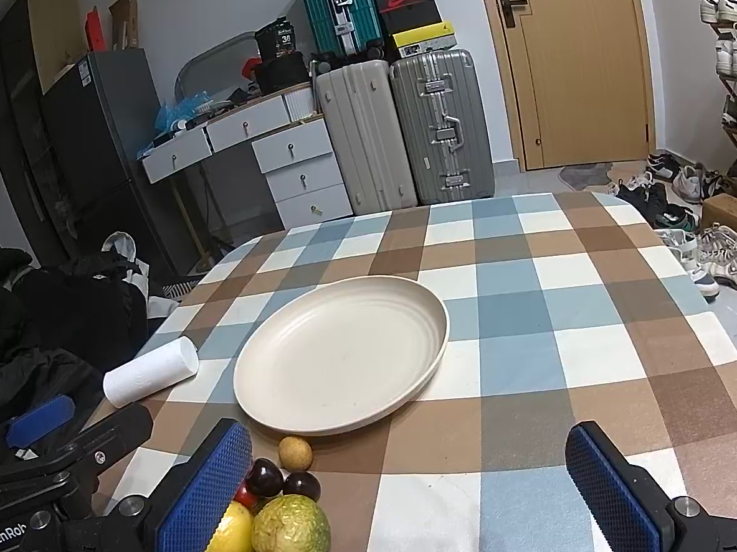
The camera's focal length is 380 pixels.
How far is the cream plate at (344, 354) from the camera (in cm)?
32.8
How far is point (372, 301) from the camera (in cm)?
39.5
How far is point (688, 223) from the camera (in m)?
1.085
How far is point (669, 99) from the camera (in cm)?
157.5
